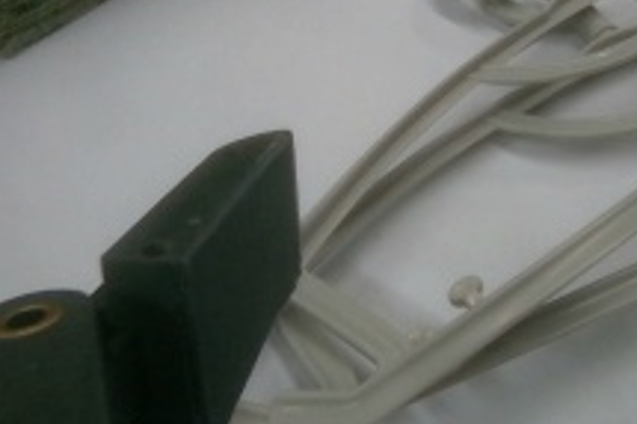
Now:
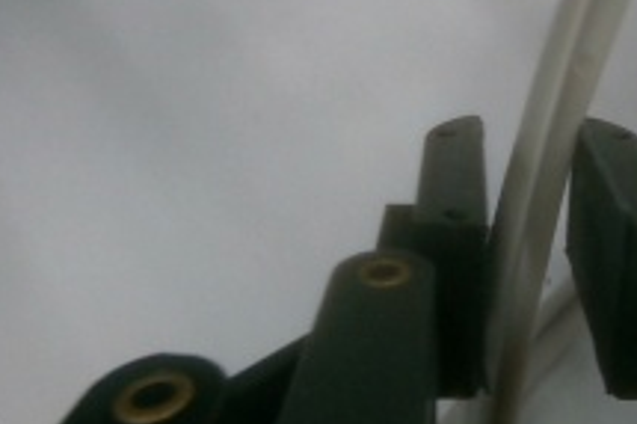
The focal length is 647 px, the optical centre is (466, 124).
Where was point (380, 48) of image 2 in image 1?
[288, 126]
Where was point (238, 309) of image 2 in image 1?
hidden
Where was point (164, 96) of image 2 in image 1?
[143, 159]
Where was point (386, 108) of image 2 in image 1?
hidden
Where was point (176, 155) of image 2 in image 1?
[146, 191]
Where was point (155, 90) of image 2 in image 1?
[138, 156]
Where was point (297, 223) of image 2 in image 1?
hidden
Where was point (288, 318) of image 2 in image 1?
hidden
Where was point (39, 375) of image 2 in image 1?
hidden
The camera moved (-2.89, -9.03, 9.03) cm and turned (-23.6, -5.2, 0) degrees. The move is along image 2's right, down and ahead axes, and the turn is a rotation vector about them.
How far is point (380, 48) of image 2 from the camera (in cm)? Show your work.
Same point in image 1: (288, 126)
Lens distortion: small
With the camera's turn undone = (288, 126) rotated by (23.6, 5.2, 0) degrees = (338, -153)
Parallax in y = -153 - 48 = -201 px
Pixels from centre = -153 - 124 = -277 px
Depth = (focal length × move down - pixels from centre × move ahead) / parallax = (647 × (-9.03) - (-277) × 9.03) / (-201) = (-5842.41 - (-2501.31)) / (-201) = -3341.1 / (-201) = 16.6 cm
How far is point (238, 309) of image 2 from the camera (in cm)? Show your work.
Same point in image 1: hidden, so can't triangulate
Depth by eye ≈ 15.4 cm
